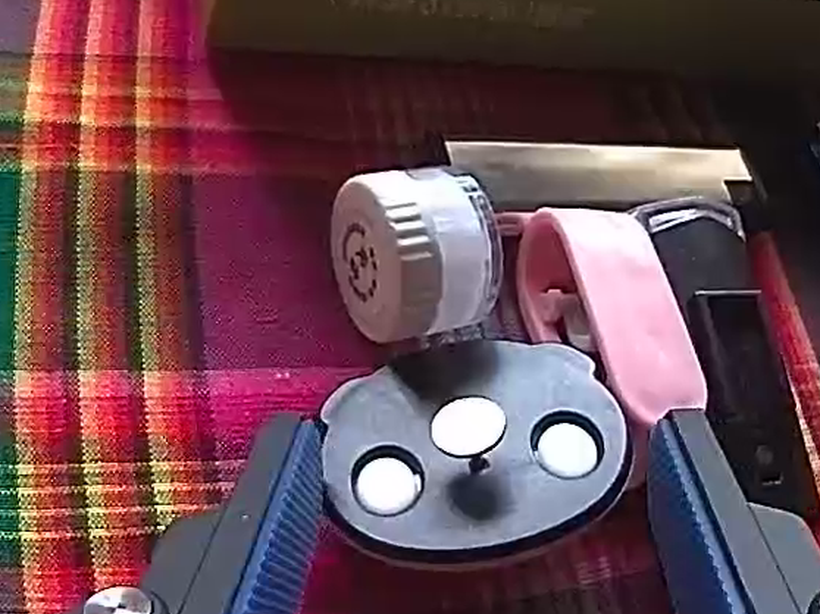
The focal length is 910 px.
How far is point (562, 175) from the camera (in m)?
0.18
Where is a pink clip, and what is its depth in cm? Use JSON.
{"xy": [612, 306], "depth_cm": 14.6}
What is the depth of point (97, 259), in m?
0.14
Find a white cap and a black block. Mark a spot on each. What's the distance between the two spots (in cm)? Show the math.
White cap: at (415, 256), depth: about 13.4 cm
Black block: at (734, 362), depth: about 15.0 cm
Gap in the image plane: about 5.7 cm
Depth gap = 15.0 - 13.4 = 1.6 cm
Total distance = sqrt(gap in the image plane^2 + depth gap^2) = sqrt(5.7^2 + 1.6^2) = 5.9 cm
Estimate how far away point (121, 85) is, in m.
0.16
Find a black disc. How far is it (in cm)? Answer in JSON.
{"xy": [475, 473], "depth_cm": 12.4}
